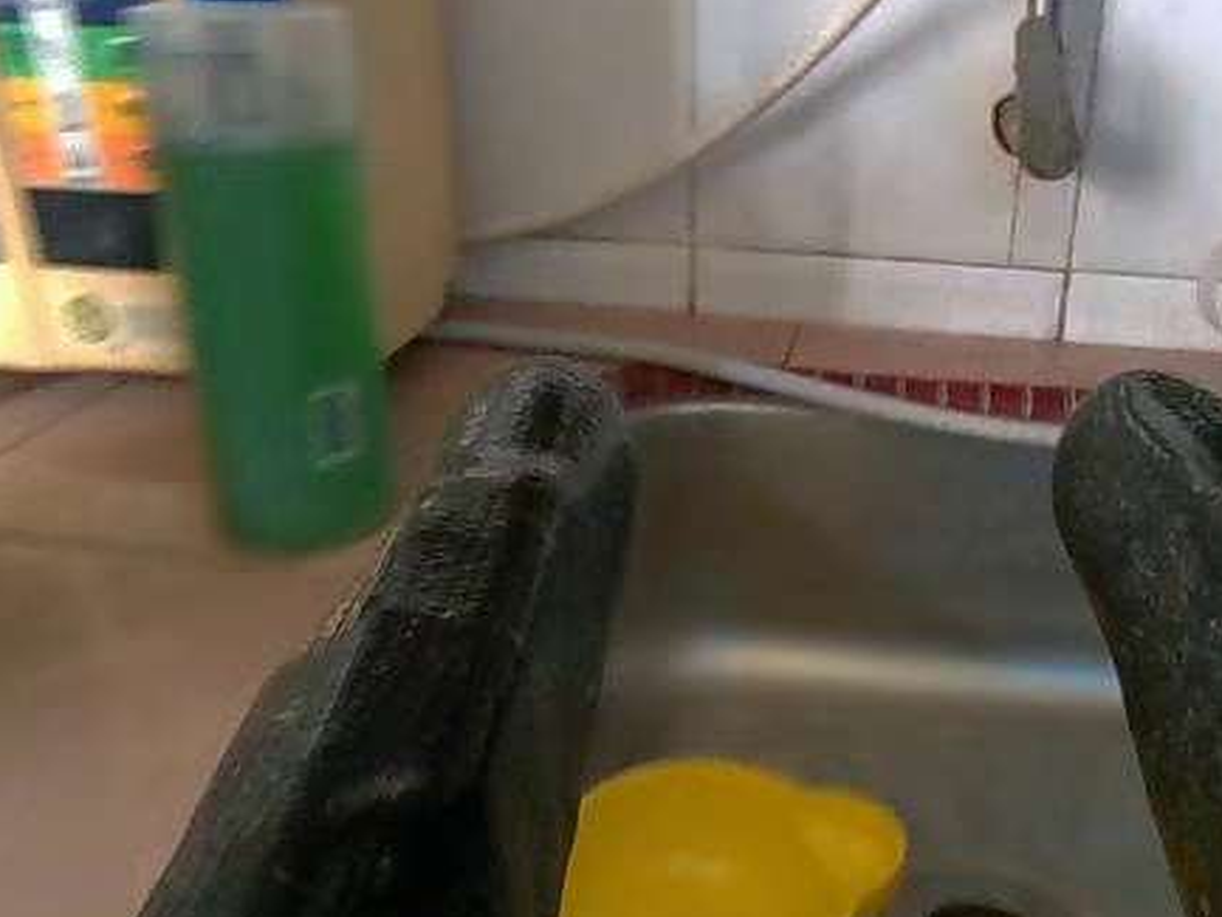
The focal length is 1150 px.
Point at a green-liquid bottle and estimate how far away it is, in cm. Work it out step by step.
Position in the image: (255, 114)
Edge pixels: (237, 4), (323, 544)
Apparent size = sqrt((323 - 237)^2 + (544 - 4)^2) = 547 px
Actual size ≈ 16.6 cm
Depth = focal length * actual size / apparent size = 1150 * 16.6 / 547 = 34.9 cm
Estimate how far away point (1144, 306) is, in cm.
56.1
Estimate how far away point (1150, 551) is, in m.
0.086
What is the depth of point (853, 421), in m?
0.508
